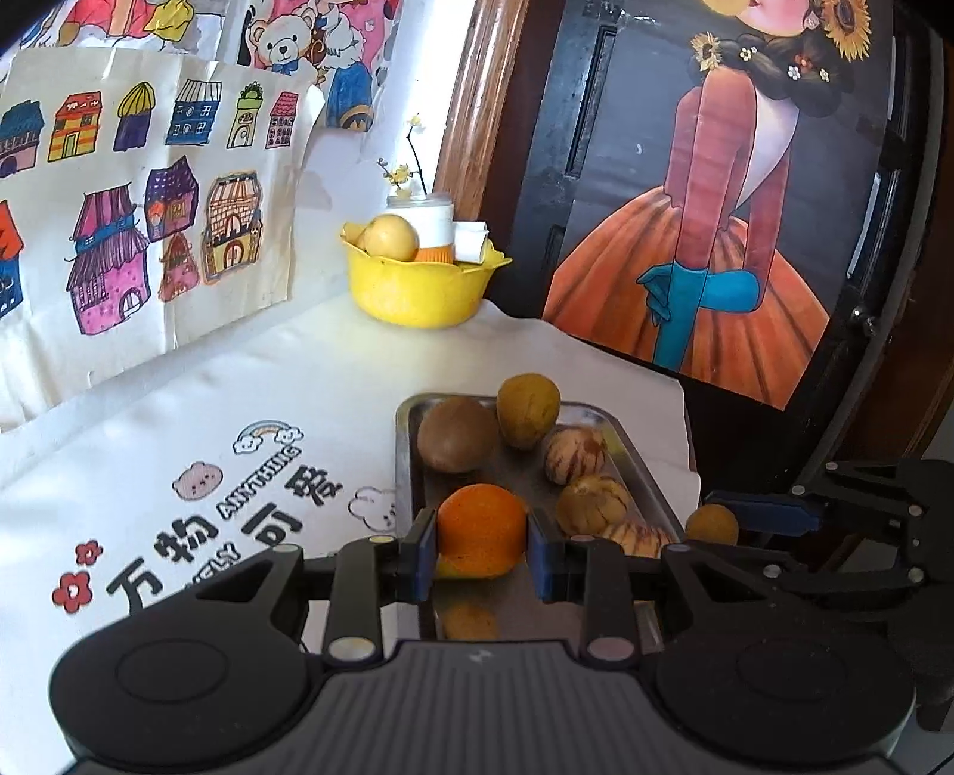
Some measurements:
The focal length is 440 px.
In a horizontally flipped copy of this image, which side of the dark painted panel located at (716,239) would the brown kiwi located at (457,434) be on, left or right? Right.
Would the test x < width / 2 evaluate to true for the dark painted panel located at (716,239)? No.
